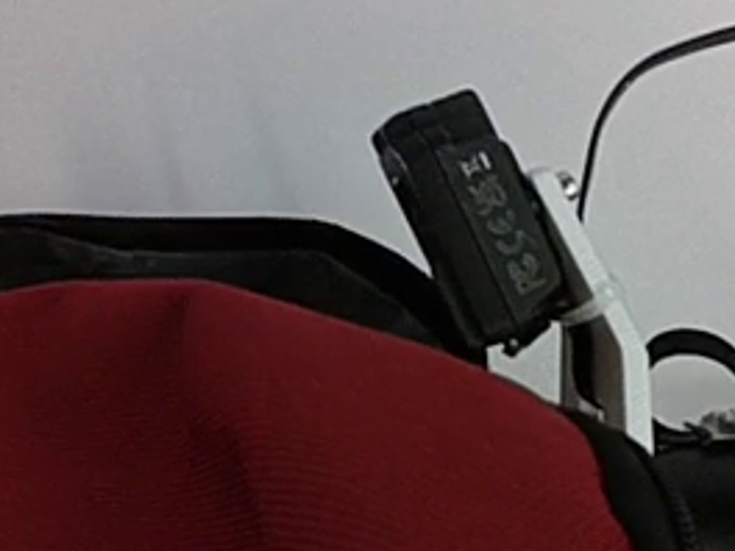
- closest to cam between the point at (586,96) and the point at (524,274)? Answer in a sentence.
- The point at (524,274) is closest.
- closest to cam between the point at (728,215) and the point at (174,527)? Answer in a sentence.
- The point at (174,527) is closest.
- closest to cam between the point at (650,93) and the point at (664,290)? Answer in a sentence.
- The point at (664,290) is closest.
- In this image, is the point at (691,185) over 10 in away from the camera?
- Yes
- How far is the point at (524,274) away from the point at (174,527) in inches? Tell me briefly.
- approx 3.6 in
